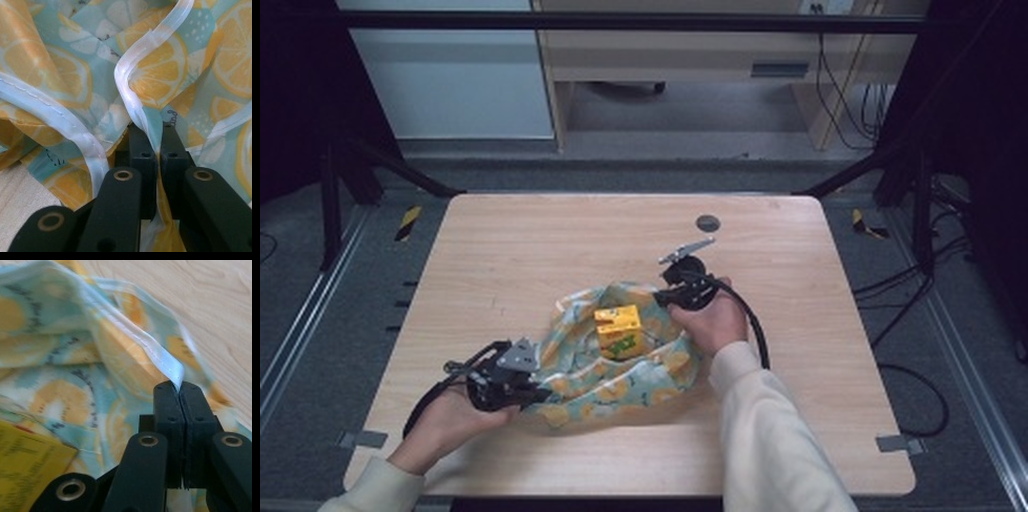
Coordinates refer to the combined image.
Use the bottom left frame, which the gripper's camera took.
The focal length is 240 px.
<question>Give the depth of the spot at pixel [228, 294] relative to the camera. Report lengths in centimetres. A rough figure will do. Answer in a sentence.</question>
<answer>The spot at pixel [228, 294] is at a depth of 18 centimetres.</answer>
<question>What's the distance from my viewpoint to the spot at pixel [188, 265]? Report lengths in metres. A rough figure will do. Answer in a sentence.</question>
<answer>The estimated depth of the spot at pixel [188, 265] from the camera is 0.20 metres.</answer>
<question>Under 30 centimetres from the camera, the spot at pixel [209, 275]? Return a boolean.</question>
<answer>True</answer>
